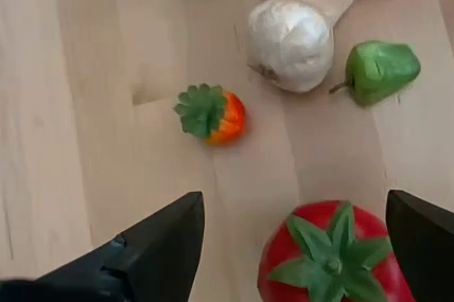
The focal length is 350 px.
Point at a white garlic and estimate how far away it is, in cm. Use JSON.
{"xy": [290, 36], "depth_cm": 15.5}
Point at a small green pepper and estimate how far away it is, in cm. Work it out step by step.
Location: (380, 68)
Opposite edges: (362, 105), (395, 42)
Apparent size = √((395 − 362)² + (105 − 42)²) = 71 px
Actual size ≈ 3.4 cm
Distance = focal length × actual size ÷ apparent size = 350 × 3.4 ÷ 71 = 16.8 cm
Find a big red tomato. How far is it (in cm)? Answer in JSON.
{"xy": [337, 269], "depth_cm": 12.5}
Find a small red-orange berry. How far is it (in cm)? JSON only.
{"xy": [212, 112], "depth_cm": 17.7}
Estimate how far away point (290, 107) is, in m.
0.195
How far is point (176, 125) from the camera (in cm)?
21.3
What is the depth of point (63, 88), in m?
0.236
